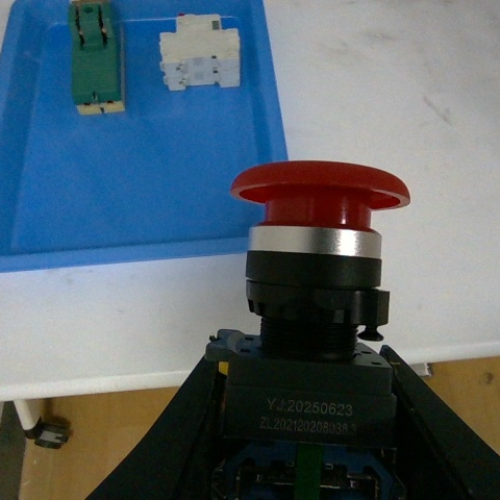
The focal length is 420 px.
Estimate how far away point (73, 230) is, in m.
0.354
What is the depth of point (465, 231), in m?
0.372
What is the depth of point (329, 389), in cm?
7.6
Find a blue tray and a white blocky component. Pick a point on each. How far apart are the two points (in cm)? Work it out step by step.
Blue tray: at (75, 190), depth ≈ 37.0 cm
White blocky component: at (200, 54), depth ≈ 38.9 cm
Gap in the image plane ≈ 17.0 cm
Depth gap = 38.9 − 37.0 = 1.9 cm
Distance = √(gap in the image plane² + depth gap²) = √(17.0² + 1.9²) = 17.1 cm
